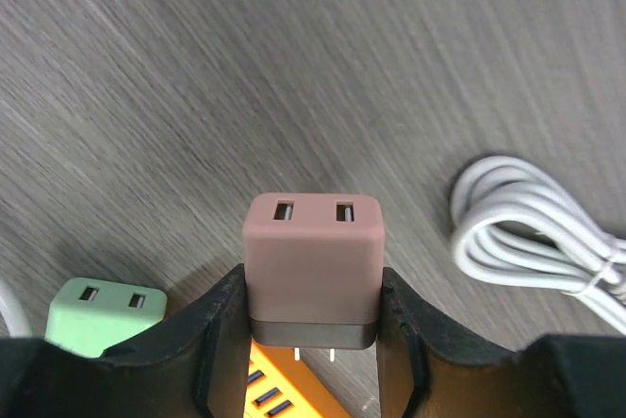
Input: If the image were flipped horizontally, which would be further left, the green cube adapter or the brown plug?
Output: the brown plug
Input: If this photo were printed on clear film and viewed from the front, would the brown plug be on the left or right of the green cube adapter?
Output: right
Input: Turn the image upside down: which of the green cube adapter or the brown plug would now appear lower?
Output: the brown plug
